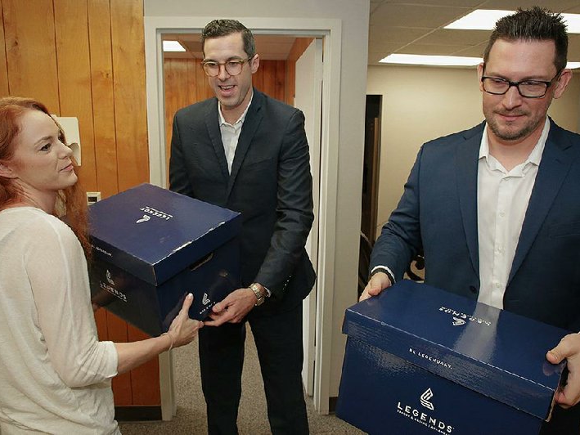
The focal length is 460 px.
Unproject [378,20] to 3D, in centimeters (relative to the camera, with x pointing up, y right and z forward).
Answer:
(143, 64, 335)

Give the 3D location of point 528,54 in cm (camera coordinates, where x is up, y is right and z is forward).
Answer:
(37, 54, 105)

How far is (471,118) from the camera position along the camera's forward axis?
633cm

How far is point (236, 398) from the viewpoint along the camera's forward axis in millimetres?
1746

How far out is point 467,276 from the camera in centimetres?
119

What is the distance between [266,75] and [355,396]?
4766 mm

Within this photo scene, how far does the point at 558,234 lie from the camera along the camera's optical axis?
108 centimetres

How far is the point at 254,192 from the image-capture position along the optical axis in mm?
1553

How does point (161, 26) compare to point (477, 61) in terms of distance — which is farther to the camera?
point (477, 61)

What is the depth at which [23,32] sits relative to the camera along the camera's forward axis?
6.52 feet

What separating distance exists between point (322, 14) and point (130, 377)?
78.6 inches

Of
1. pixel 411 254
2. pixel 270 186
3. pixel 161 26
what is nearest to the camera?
pixel 411 254

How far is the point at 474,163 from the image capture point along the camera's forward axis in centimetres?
119

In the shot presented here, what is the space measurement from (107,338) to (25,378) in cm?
139

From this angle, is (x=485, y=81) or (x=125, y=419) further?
(x=125, y=419)

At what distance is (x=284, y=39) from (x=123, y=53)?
85.6 inches

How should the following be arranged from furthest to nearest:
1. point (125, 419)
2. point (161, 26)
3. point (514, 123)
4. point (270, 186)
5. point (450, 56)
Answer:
point (450, 56), point (125, 419), point (161, 26), point (270, 186), point (514, 123)

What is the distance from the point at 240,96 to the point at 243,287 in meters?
0.65

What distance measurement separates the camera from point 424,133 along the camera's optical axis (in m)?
6.25

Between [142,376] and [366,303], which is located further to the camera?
[142,376]

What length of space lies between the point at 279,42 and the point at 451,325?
12.0 feet

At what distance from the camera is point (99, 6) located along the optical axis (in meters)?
1.99

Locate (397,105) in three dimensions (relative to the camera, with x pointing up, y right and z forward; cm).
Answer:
(148, 142, 610)
